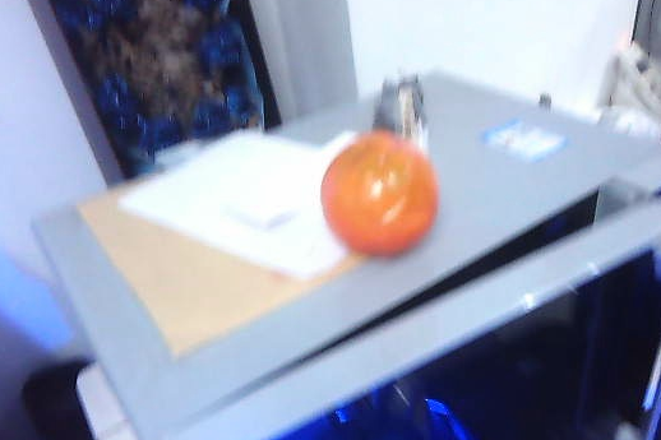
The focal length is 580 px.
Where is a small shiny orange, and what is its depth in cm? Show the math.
Location: (380, 190)
Edge pixels: (339, 237), (423, 153)
Apparent span = √((423 - 339)² + (237 - 153)²) = 119 px
Actual span ≈ 7.5 cm
Depth = focal length × actual span / apparent span = 580 × 7.5 / 119 = 36.6 cm
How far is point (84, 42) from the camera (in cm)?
62.5
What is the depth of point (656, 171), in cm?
44.7
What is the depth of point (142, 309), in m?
0.366
